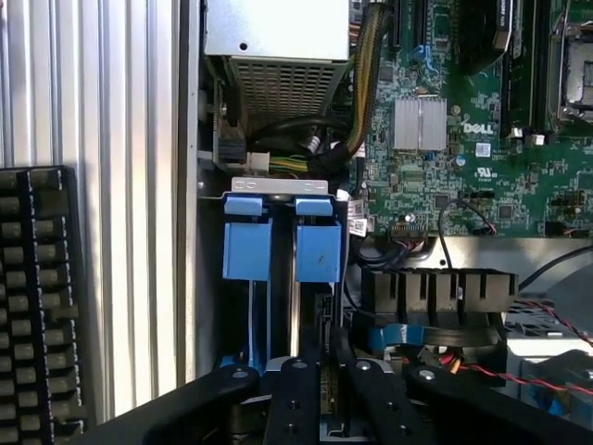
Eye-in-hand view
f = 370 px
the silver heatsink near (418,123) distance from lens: 0.30 m
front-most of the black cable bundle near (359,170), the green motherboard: the black cable bundle
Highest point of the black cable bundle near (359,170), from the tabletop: 0.07 m
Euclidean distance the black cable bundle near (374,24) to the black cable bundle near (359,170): 0.09 m
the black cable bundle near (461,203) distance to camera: 0.31 m
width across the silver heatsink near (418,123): 0.05 m
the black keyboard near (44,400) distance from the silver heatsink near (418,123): 0.38 m
